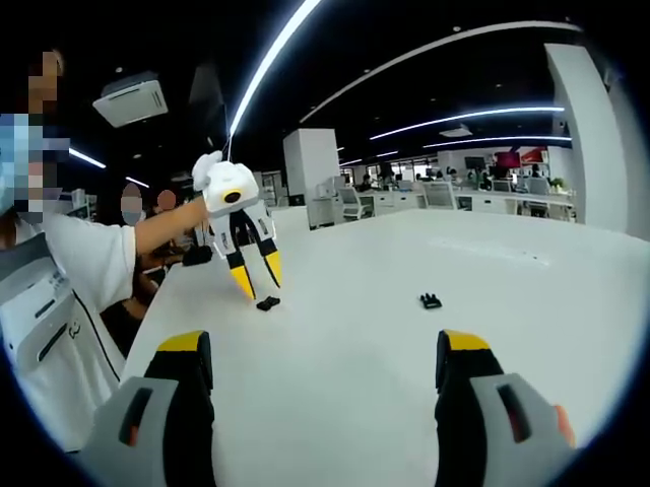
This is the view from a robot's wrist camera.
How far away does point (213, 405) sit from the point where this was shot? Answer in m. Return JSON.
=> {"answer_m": 0.11}
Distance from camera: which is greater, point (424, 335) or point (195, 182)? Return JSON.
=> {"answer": "point (195, 182)"}
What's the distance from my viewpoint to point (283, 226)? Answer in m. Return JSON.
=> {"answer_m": 2.23}
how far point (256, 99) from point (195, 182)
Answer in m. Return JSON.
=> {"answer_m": 3.96}
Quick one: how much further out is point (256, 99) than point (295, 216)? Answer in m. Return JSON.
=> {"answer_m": 0.84}
